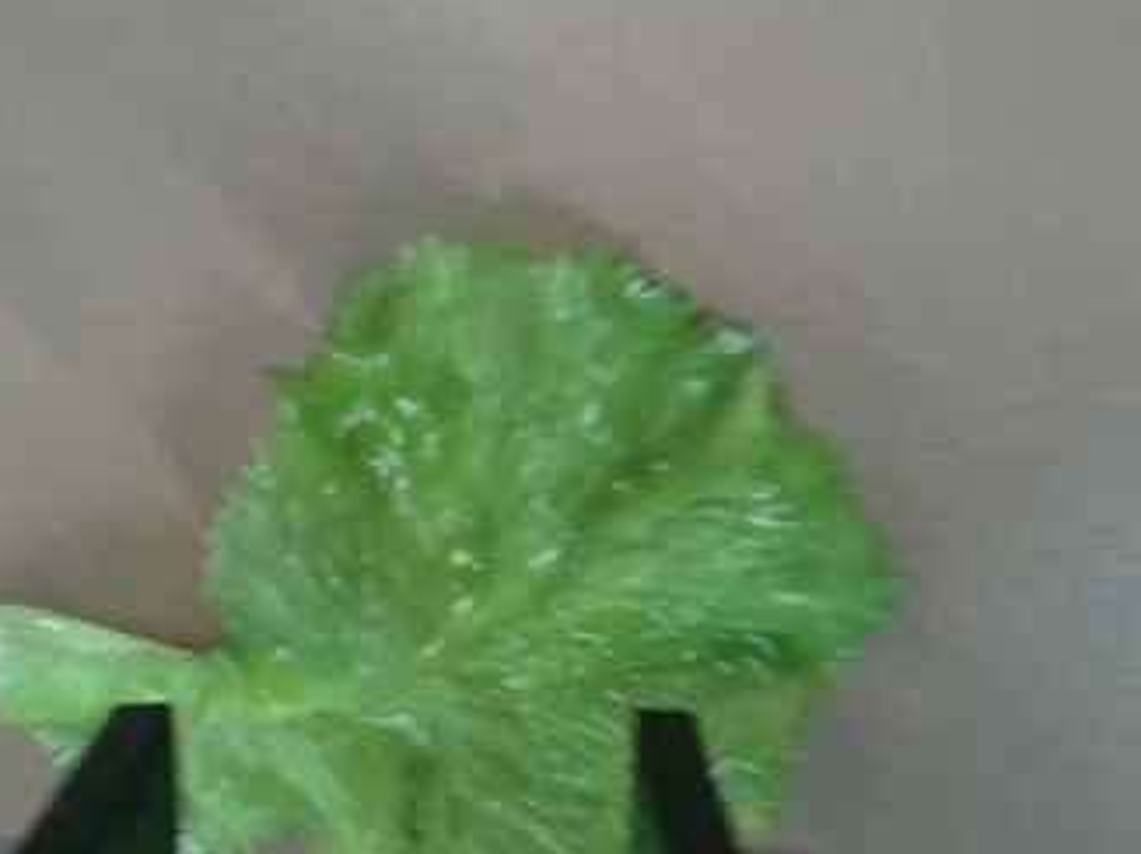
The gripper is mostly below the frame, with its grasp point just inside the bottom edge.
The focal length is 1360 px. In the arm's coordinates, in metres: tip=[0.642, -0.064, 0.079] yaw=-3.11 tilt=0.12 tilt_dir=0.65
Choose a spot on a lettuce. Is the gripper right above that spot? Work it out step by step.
Lettuce: pixel (537, 509)
Going straight down, the gripper lands at: (467, 598)
Offset right in the picture ≈ 0.013 m
Offset up in the picture ≈ 0.017 m
Picture right, in the arm's axes = (cos(yaw), sin(yaw)) = (cos(-3.11), sin(-3.11)) = (-1.000, -0.032)
Picture up, in the arm's axes = (-sin(yaw), cos(yaw)) = (0.032, -1.000)
Move = offset right × picture right + offset up × picture up = 0.013 × (-1.000, -0.032) + 0.017 × (0.032, -1.000) = (-0.012, -0.017) m
Target = tip + move = (0.642, -0.064) + (-0.012, -0.017) = (0.630, -0.081) m
Distance to move = √((-0.012)² + (-0.017)²) = 0.021 m
Lined up (within 0.02 m)? 0.021 ≥ 0.02, so no
